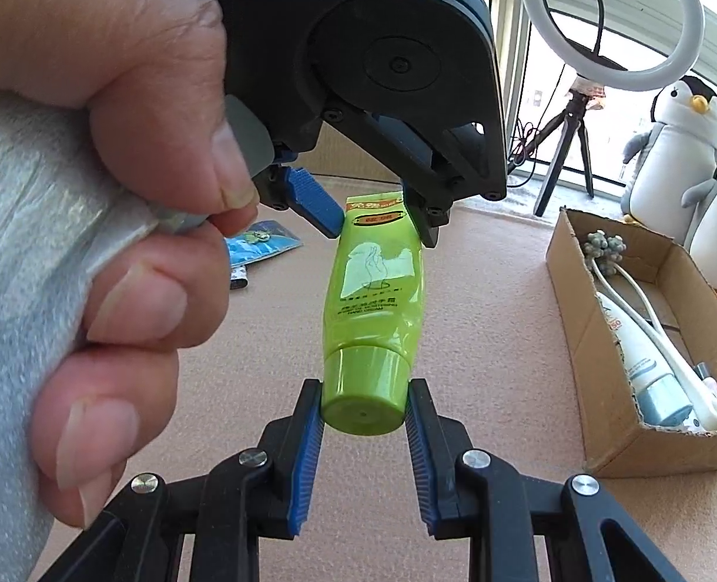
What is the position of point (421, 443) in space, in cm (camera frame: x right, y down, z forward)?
(1.5, 3.7, 8.2)

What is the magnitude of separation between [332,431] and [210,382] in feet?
0.295

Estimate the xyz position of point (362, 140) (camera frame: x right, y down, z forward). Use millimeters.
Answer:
(1, -51, 116)

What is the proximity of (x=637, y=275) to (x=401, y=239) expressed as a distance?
33.4 centimetres

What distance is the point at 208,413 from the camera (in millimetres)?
204

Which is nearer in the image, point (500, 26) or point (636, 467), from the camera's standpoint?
point (636, 467)

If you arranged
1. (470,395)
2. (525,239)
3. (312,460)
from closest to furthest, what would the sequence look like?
(312,460), (470,395), (525,239)

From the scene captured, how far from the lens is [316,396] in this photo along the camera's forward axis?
0.107 meters

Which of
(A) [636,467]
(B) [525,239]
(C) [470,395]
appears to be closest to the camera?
(A) [636,467]

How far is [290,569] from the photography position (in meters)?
0.134

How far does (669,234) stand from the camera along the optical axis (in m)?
0.389

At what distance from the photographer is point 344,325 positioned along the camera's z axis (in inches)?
4.70

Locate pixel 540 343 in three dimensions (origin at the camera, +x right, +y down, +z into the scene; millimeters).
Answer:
(145, 42, 260)

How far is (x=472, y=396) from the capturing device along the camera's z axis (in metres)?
0.225

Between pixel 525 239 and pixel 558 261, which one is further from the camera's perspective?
pixel 525 239

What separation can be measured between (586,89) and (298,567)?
21.70 inches

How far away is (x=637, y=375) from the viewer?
0.578 feet

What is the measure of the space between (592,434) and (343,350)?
176mm

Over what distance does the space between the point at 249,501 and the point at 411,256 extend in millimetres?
108

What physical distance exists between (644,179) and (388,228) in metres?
0.506

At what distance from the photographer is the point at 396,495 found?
0.566 ft

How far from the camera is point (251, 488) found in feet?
0.224

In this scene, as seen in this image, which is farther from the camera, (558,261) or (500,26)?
(500,26)
